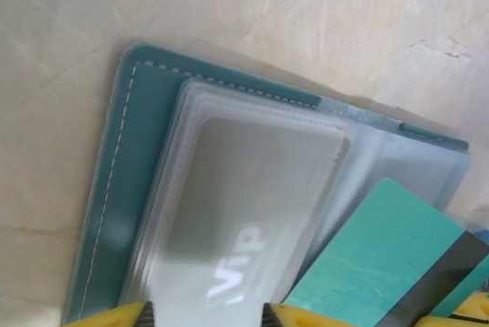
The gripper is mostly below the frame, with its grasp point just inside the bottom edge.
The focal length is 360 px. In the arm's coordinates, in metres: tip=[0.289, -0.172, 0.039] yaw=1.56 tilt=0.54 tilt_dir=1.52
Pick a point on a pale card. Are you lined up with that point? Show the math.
Pale card: at (238, 240)
Going straight down, the gripper lands at: (188, 296)
Gap right in the picture ≈ 0.016 m
Gap up in the picture ≈ 0.014 m
Picture right, in the arm's axes = (cos(yaw), sin(yaw)) = (cos(1.56), sin(1.56)) = (0.011, 1.000)
Picture up, in the arm's axes = (-sin(yaw), cos(yaw)) = (-1.000, 0.011)
Move = gap right * picture right + gap up * picture up = 0.016 * (0.011, 1.000) + 0.014 * (-1.000, 0.011) = (-0.014, 0.016) m
Goal = tip + move = (0.289, -0.172) + (-0.014, 0.016) = (0.275, -0.156) m
Length of the move = sqrt((-0.014)^2 + 0.016^2) = 0.021 m
Lined up (within 0.02 m)? 0.021 >= 0.02, so no
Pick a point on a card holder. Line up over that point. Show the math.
Card holder: at (114, 194)
Going straight down, the gripper lands at: (188, 296)
Gap right in the picture ≈ -0.014 m
Gap up in the picture ≈ 0.034 m
Picture right, in the arm's axes = (cos(yaw), sin(yaw)) = (cos(1.56), sin(1.56)) = (0.011, 1.000)
Picture up, in the arm's axes = (-sin(yaw), cos(yaw)) = (-1.000, 0.011)
Move = gap right * picture right + gap up * picture up = -0.014 * (0.011, 1.000) + 0.034 * (-1.000, 0.011) = (-0.034, -0.014) m
Goal = tip + move = (0.289, -0.172) + (-0.034, -0.014) = (0.255, -0.186) m
Length of the move = sqrt((-0.034)^2 + (-0.014)^2) = 0.037 m
Lined up to begin with (within 0.02 m)? 0.037 >= 0.02, so no
